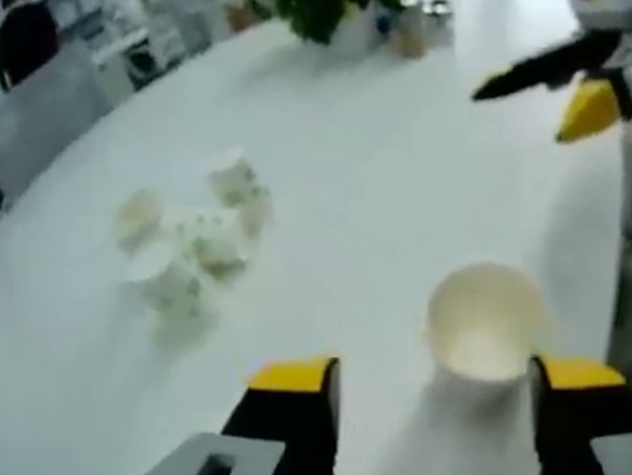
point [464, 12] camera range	86.8 cm
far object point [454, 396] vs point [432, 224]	point [432, 224]
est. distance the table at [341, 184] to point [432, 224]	12.3 cm
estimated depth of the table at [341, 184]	41.0 cm
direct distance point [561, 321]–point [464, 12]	103.4 cm
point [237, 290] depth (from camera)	34.3 cm
